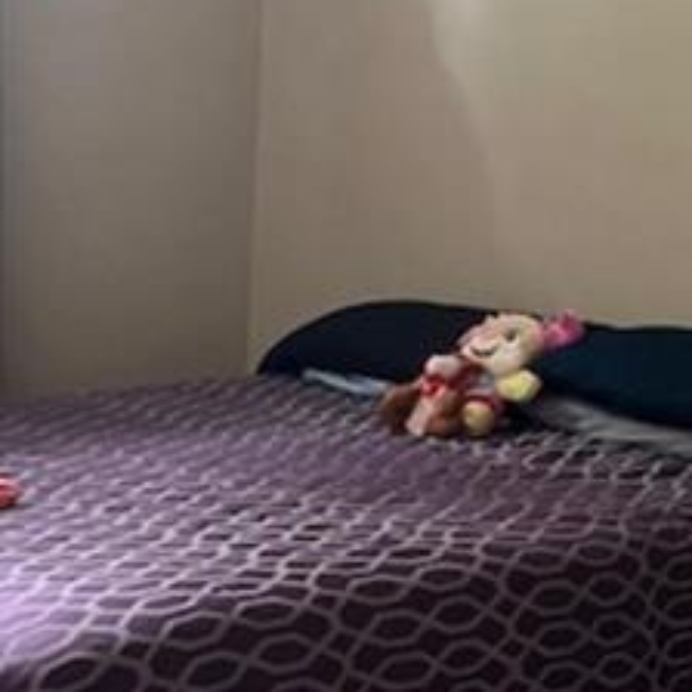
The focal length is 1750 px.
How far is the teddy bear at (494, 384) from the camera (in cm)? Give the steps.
Edge pixels: (404, 435), (570, 315)
True size: about 38.3 cm
Size in the image = sqrt((570 - 404)^2 + (435 - 315)^2) = 205 px
Distance from the camera = focal length * true size / size in the image = 1750 * 38.3 / 205 = 327.0 cm
